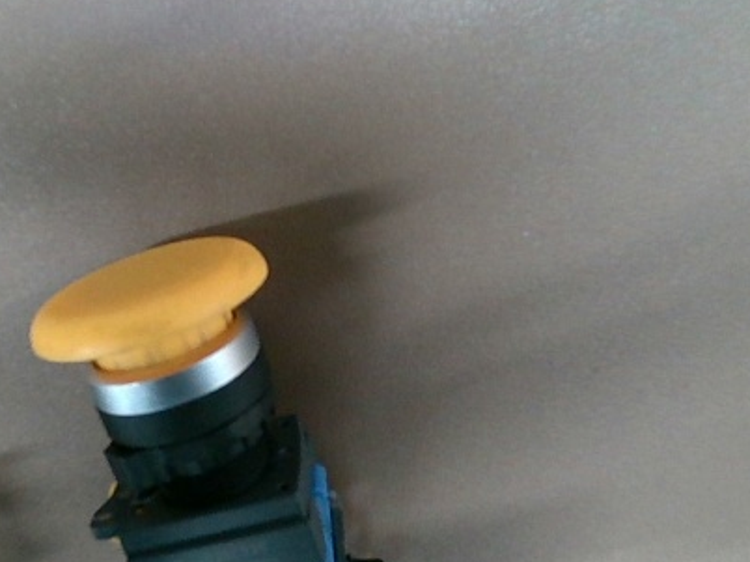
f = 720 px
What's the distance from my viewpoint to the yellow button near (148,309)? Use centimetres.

11.2

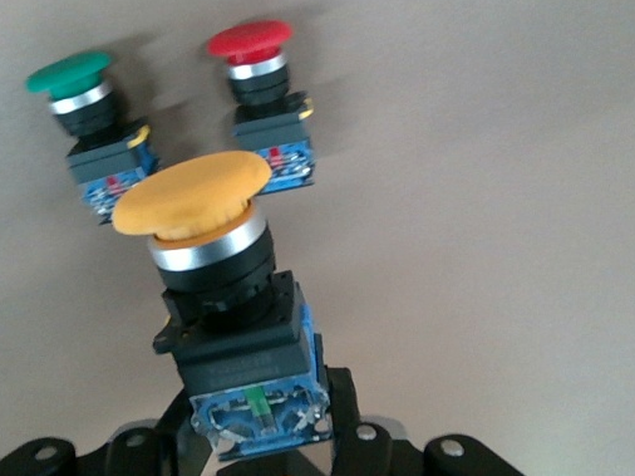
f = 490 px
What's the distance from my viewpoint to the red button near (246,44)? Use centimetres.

20.7

